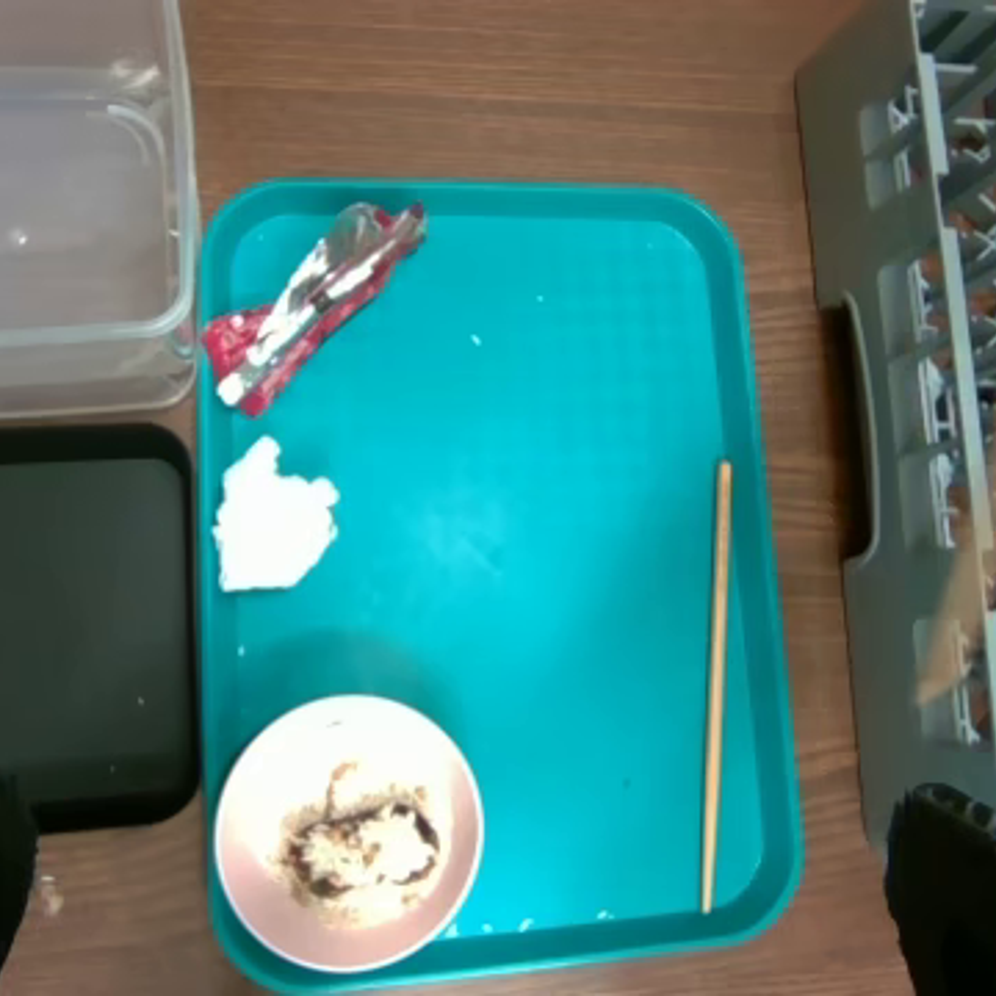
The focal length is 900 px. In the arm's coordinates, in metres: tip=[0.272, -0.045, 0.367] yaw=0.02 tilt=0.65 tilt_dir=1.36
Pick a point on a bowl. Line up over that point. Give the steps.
Bowl: pixel (361, 731)
Where the gripper would land: (335, 696)
Gap right in the image ≈ 0.014 m
Gap up in the image ≈ -0.017 m
Image right, in the arm's axes = (cos(yaw), sin(yaw)) = (cos(0.02), sin(0.02)) = (1.000, 0.020)
Image up, in the arm's axes = (-sin(yaw), cos(yaw)) = (-0.020, 1.000)
Move = gap right · image right + gap up · image up = 0.014 · (1.000, 0.020) + (-0.017) · (-0.020, 1.000) = (0.014, -0.017) m
Goal = tip + move = (0.272, -0.045) + (0.014, -0.017) = (0.286, -0.062) m
Length of the move = √(0.014² + (-0.017)²) = 0.022 m
Lined up before moving (within 0.02 m)? 0.022 ≥ 0.02, so no
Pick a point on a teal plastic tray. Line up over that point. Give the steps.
Teal plastic tray: pixel (521, 410)
Where the gripper would land: (335, 696)
Gap right in the image ≈ 0.098 m
Gap up in the image ≈ 0.154 m
Image right, in the arm's axes = (cos(yaw), sin(yaw)) = (cos(0.02), sin(0.02)) = (1.000, 0.020)
Image up, in the arm's axes = (-sin(yaw), cos(yaw)) = (-0.020, 1.000)
Move = gap right · image right + gap up · image up = 0.098 · (1.000, 0.020) + 0.154 · (-0.020, 1.000) = (0.095, 0.156) m
Goal = tip + move = (0.272, -0.045) + (0.095, 0.156) = (0.367, 0.111) m
Length of the move = √(0.095² + 0.156²) = 0.183 m
Lined up before moving (within 0.02 m)? 0.183 ≥ 0.02, so no
